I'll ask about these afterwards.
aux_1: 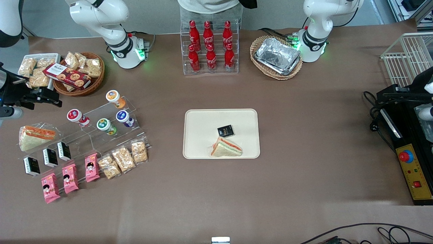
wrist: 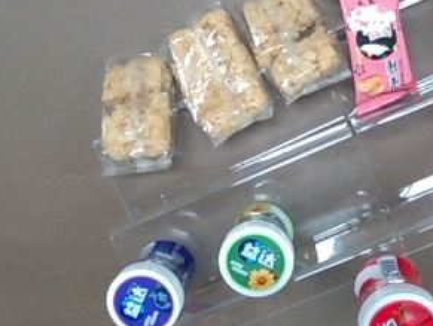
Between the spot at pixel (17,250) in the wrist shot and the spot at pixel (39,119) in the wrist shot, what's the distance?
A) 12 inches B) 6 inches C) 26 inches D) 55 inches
B)
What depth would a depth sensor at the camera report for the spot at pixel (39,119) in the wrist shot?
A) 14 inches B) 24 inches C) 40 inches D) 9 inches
B)
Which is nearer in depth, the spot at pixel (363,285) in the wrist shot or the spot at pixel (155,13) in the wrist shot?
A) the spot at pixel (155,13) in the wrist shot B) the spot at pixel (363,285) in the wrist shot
B)
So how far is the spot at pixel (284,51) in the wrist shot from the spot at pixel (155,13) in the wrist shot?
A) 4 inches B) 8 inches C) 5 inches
C)
